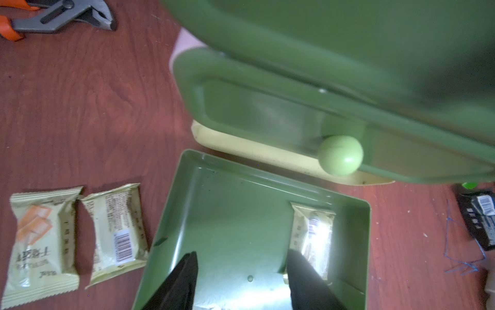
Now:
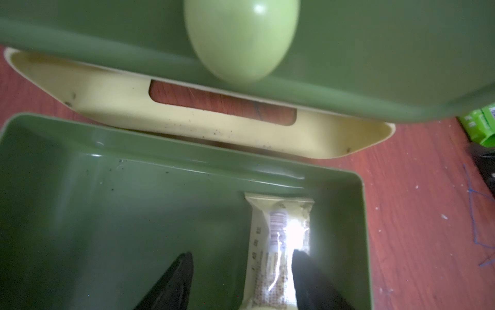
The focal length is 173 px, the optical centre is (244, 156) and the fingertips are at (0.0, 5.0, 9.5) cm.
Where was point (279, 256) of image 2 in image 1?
[311, 245]
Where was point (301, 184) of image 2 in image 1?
[328, 201]
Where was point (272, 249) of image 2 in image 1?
[308, 240]
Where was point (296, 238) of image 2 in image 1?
[323, 236]
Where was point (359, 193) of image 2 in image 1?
[367, 214]
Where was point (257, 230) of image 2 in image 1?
[298, 227]
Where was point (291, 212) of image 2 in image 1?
[321, 219]
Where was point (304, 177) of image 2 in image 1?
[331, 196]
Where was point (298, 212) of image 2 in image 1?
[325, 220]
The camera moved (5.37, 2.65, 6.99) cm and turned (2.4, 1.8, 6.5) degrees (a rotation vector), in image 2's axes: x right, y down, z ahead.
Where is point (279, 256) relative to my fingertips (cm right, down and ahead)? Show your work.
Match in image 1: (311, 245)
Lens distortion: small
Without the rotation = (311, 245) rotated by (-2.4, -1.8, -6.5) degrees = (316, 245)
Disparity in x = 316 - 279 = 37 px
Pixels from centre = 316 - 244 = 72 px
Depth = (focal length * move right - pixels from centre * move ahead) / disparity = (173 * 5.37 - 72 * 6.99) / 37 = (929.01 - 503.28) / 37 = 425.73 / 37 = 11.5 cm
Right of the camera ~ 2.3 cm
Down from the camera ~ 6.2 cm
From the fingertips = (right, down, depth) - fingertips = (2.3, 6.2, 11.5) - (0.0, 5.0, 9.5) = (2.3, 1.2, 2.0) cm
Would closing now pinch that exact spot? no
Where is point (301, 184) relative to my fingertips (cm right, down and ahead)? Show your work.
Match in image 1: (328, 201)
Lens distortion: small
Without the rotation = (328, 201) rotated by (-2.4, -1.8, -6.5) degrees = (327, 199)
Disparity in x = 327 - 301 = 26 px
Pixels from centre = 327 - 244 = 83 px
Depth = (focal length * move right - pixels from centre * move ahead) / disparity = (173 * 5.37 - 83 * 6.99) / 26 = (929.01 - 580.17) / 26 = 348.84 / 26 = 13.4 cm
Right of the camera ~ 4.4 cm
Down from the camera ~ 2.0 cm
From the fingertips = (right, down, depth) - fingertips = (4.4, 2.0, 13.4) - (0.0, 5.0, 9.5) = (4.4, -3.0, 3.9) cm
Would closing now pinch that exact spot? no
